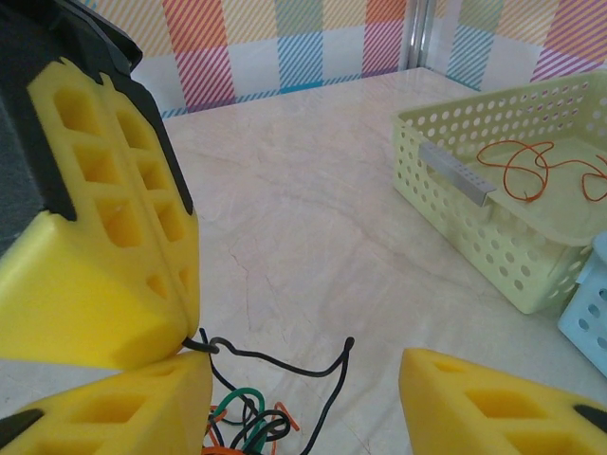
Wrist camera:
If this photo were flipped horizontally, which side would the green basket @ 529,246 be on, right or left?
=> left
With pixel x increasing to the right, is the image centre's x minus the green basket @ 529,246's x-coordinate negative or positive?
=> negative
